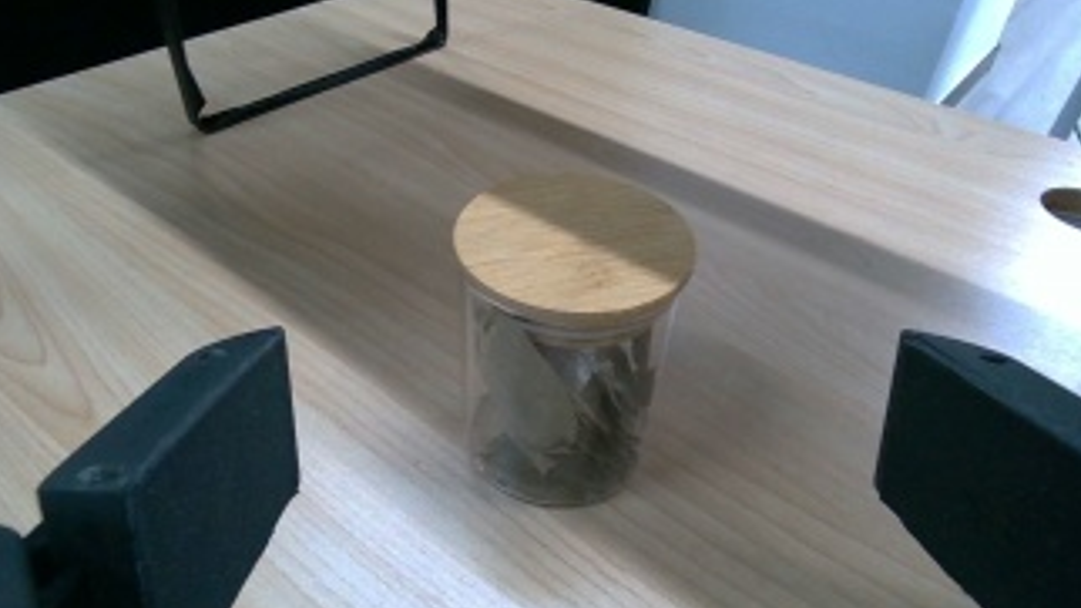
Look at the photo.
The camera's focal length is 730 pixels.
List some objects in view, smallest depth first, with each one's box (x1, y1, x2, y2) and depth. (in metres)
- glass jar: [457, 175, 695, 504], 0.188 m
- round wooden lid: [453, 175, 695, 329], 0.199 m

